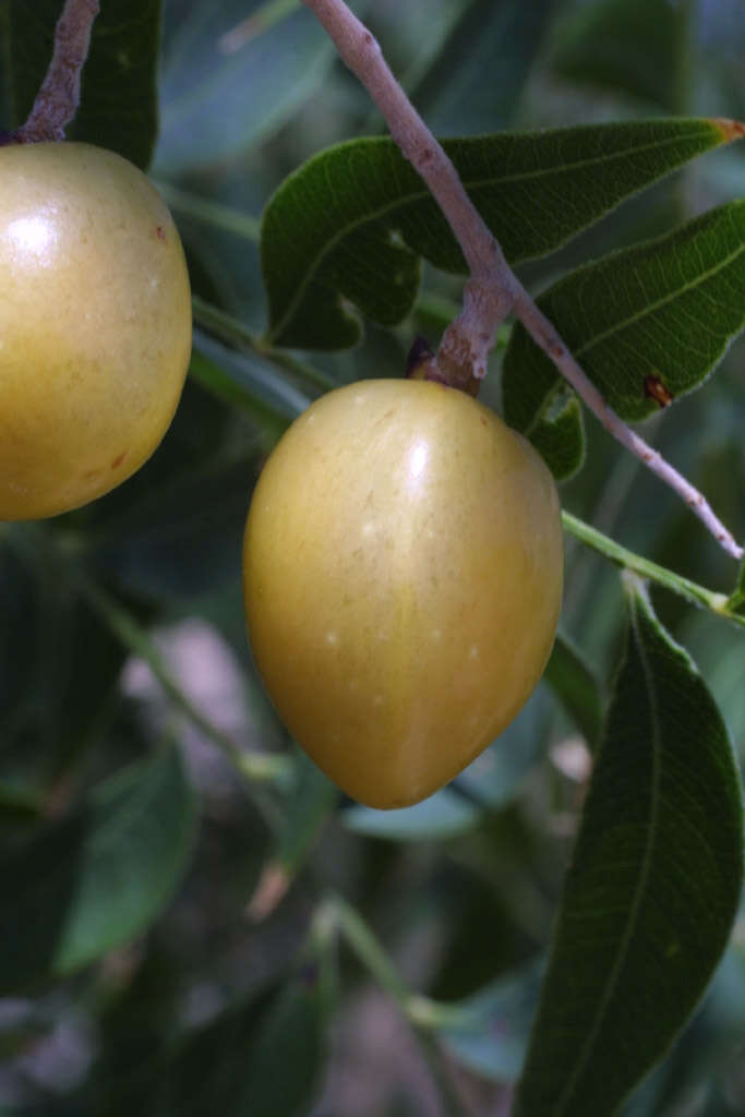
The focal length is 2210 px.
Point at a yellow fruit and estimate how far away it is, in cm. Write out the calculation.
Pixel: (401, 585)
Endpoints: (391, 805), (411, 380)
Size in the image = sqrt((411 - 391)**2 + (805 - 380)**2) = 425 px
Physical size ~ 2.8 cm
Distance from the camera = focal length * physical size / size in the image = 2210 * 2.8 / 425 = 14.6 cm
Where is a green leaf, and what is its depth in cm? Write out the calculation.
Pixel: (403, 224)
Endpoints: (265, 274), (724, 127)
Size in the image = sqrt((724 - 265)**2 + (274 - 127)**2) = 482 px
Physical size ~ 3.6 cm
Distance from the camera = focal length * physical size / size in the image = 2210 * 3.6 / 482 = 16.5 cm
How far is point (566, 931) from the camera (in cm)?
18.0
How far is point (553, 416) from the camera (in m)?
0.17
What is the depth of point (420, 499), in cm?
14.4
